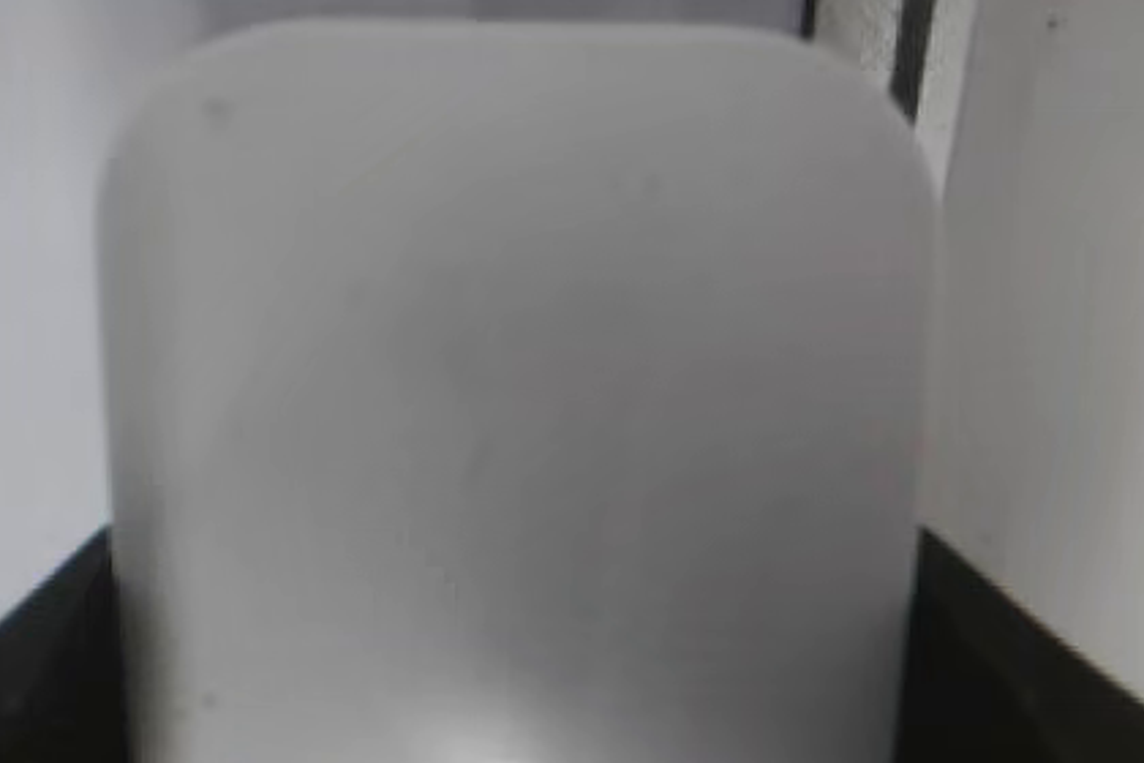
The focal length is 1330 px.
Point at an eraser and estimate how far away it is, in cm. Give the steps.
Position in the image: (516, 540)
Endpoints: (113, 525), (913, 525)
Apparent span = 913 − 113 = 800 px
Actual span ≈ 6.0 cm
Depth = focal length × actual span ÷ apparent span = 1330 × 6.0 ÷ 800 = 10.0 cm
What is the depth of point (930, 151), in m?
0.165
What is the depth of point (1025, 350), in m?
0.178
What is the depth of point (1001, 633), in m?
0.096
